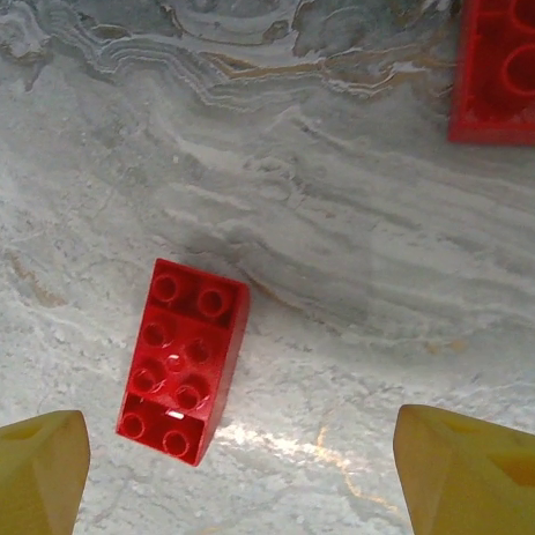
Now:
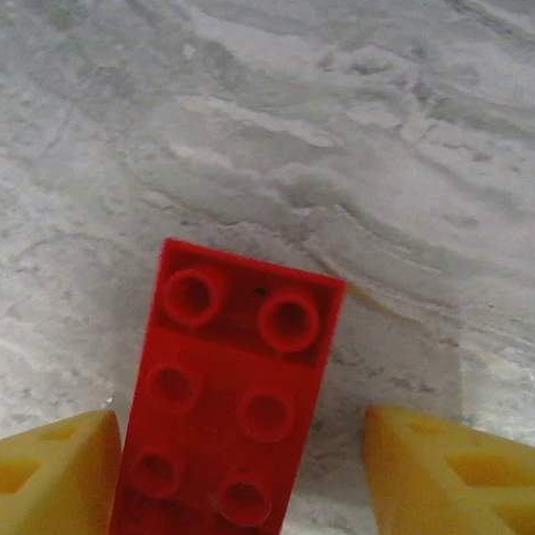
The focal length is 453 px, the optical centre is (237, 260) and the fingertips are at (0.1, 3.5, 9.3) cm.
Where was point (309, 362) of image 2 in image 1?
[225, 326]
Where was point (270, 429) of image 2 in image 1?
[206, 360]
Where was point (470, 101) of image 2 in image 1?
[323, 185]
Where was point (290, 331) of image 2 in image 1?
[213, 307]
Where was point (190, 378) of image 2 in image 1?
[164, 331]
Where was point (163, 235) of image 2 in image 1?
[160, 259]
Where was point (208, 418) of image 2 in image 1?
[173, 354]
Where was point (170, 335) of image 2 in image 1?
[154, 308]
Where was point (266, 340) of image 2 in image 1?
[200, 311]
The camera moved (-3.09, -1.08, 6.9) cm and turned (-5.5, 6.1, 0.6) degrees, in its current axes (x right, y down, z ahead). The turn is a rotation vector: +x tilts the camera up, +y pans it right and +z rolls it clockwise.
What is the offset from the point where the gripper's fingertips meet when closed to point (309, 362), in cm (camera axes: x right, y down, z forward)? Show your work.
Match in image 1: (225, 326)
Lens distortion: small
Without the rotation = (225, 326) rotated by (5.5, -6.1, -0.6) degrees = (177, 283)
Parallax in x = 177 − 309 = -132 px
Pixels from centre = 177 − 237 = -60 px
Depth = (focal length × move right − pixels from centre × move ahead) ÷ parallax = (453 × (-3.09) − (-60) × 6.9) ÷ (-132) = (-1399.77 − (-414)) ÷ (-132) = -985.77 ÷ (-132) = 7.5 cm
Right of the camera = (x − centre x) × depth ÷ focal length = (309 − 237) × 7.5 ÷ 453 = 1.2 cm
Down from the camera = (y − centre y) × depth ÷ focal length = (362 − 260) × 7.5 ÷ 453 = 1.7 cm
From the fingertips = (right, down, depth) − fingertips = (1.2, 1.7, 7.5) − (0.1, 3.5, 9.3) = (1.1, -1.8, -1.8) cm
Would closing now pinch that exact spot? no
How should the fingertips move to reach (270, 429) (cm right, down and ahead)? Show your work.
Match in image 1: (206, 360)
Lens distortion: small
Without the rotation = (206, 360) rotated by (5.5, -6.1, -0.6) degrees = (159, 317)
Parallax in y = 317 − 429 = -112 px
Pixels from centre = 317 − 260 = 57 px
Depth = (focal length × move down − pixels from centre × move ahead) ÷ parallax = (453 × (-1.08) − 57 × 6.9) ÷ (-112) = (-489.24 − 393.3) ÷ (-112) = -882.54 ÷ (-112) = 7.9 cm
Right of the camera = (x − centre x) × depth ÷ focal length = (270 − 237) × 7.9 ÷ 453 = 0.6 cm
Down from the camera = (y − centre y) × depth ÷ focal length = (429 − 260) × 7.9 ÷ 453 = 2.9 cm
From the fingertips = (right, down, depth) − fingertips = (0.6, 2.9, 7.9) − (0.1, 3.5, 9.3) = (0.5, -0.6, -1.4) cm
Would closing now pinch that exact spot? maybe
